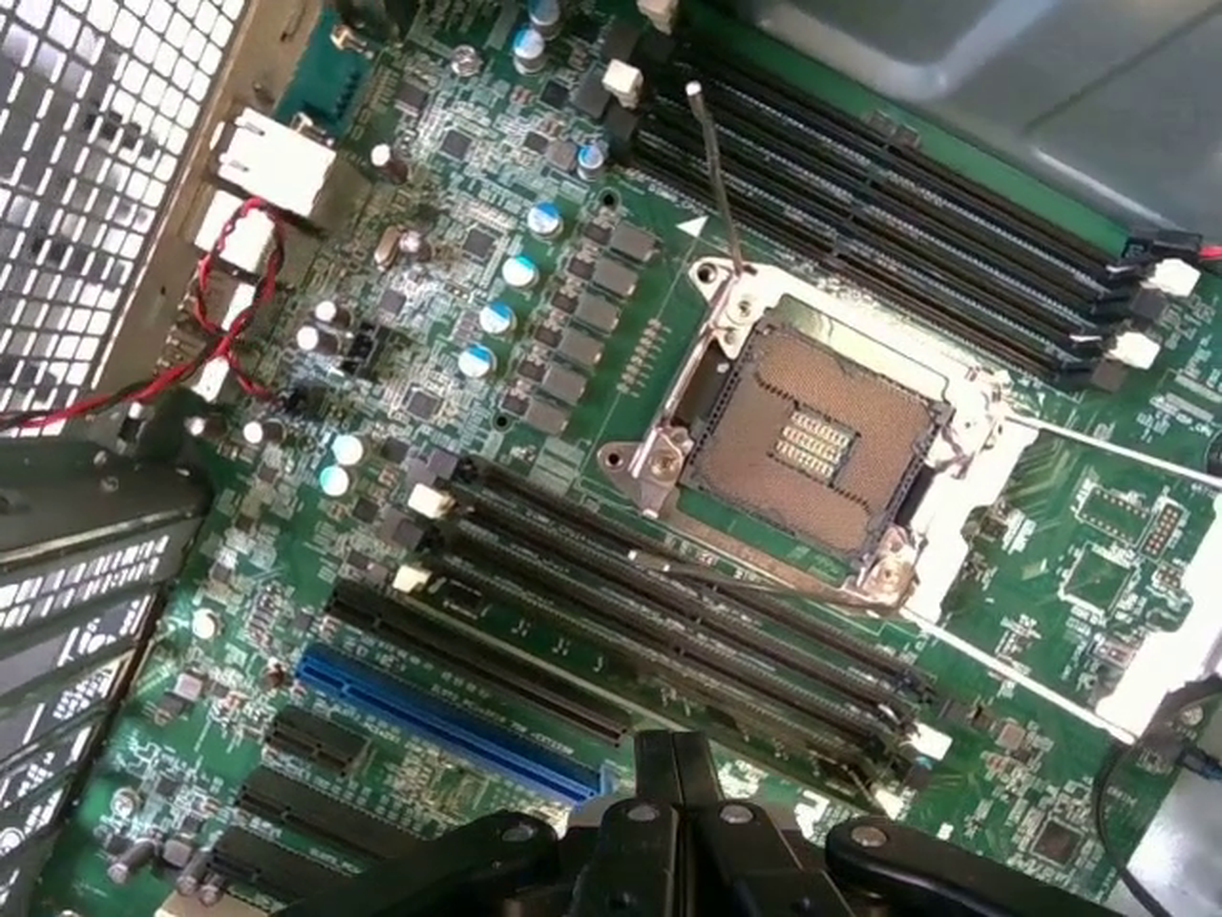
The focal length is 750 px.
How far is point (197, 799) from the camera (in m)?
0.217
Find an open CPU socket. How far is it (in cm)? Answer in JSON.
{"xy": [812, 430], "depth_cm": 20.9}
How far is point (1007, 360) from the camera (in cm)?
20.7
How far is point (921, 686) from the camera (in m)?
0.203
